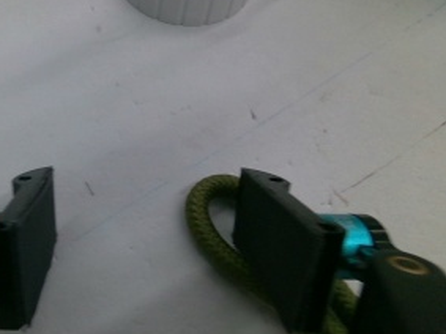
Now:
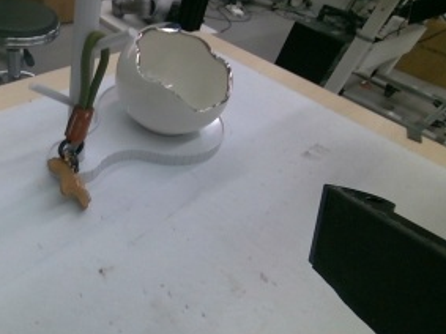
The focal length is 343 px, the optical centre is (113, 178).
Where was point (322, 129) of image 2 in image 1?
out of view
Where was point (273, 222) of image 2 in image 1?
out of view
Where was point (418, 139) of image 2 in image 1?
out of view
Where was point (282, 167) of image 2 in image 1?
out of view
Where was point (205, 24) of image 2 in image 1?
out of view
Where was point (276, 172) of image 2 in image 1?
out of view
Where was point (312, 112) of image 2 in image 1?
out of view
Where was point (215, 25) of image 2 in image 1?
out of view
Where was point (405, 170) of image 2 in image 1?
out of view
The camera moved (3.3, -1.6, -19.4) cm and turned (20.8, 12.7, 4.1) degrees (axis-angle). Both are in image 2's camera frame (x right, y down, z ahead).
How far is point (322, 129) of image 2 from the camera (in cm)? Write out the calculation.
Same point in image 1: out of view, so can't triangulate
Depth ≈ 50.7 cm
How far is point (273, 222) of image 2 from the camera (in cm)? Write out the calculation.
Same point in image 1: out of view, so can't triangulate
Depth ≈ 35.5 cm
